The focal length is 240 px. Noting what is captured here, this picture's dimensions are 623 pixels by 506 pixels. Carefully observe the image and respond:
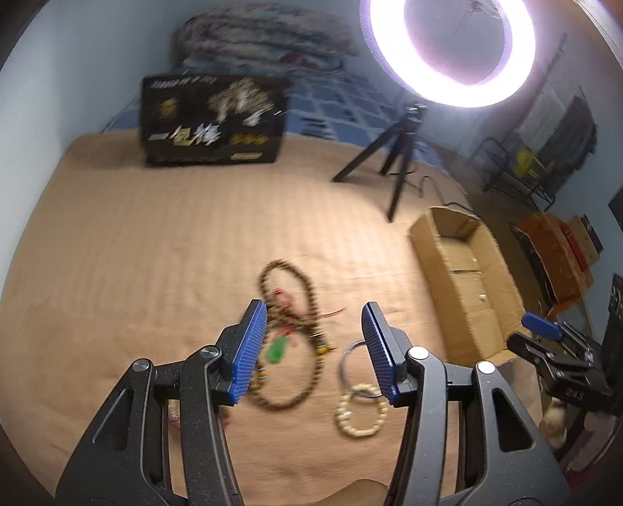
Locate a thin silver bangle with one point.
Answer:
(351,366)

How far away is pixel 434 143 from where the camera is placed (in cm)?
172.4

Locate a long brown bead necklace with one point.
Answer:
(290, 339)

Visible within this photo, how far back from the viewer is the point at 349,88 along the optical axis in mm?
903

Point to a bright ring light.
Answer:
(452, 51)

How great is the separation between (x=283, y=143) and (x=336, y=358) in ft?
1.29

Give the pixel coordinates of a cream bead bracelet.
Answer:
(362, 415)

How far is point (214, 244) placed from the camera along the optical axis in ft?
0.91

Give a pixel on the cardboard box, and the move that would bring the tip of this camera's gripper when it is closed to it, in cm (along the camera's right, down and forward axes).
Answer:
[467,280], offset (27.5, 2.8, 22.7)

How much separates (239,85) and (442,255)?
0.37 m

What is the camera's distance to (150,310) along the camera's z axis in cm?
20.8

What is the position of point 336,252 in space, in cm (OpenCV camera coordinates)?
(3.3, 1.0, 32.2)

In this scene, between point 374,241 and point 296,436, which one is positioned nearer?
point 296,436

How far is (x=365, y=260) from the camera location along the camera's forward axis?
32.9cm

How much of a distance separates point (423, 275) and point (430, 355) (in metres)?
0.30

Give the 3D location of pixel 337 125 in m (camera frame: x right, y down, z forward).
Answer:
(0.069, -0.331, 0.601)

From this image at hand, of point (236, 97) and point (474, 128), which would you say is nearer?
point (236, 97)

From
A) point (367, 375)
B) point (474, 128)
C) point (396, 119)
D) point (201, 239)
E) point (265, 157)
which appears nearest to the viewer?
point (367, 375)

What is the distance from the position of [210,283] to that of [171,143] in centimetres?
23.0

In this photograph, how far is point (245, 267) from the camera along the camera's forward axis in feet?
0.90

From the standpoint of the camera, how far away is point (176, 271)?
9.53 inches

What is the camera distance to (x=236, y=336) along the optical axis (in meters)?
0.09

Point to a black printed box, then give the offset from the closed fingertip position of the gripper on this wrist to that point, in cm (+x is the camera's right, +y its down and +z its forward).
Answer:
(214, 121), offset (-14.7, -22.2, 17.6)
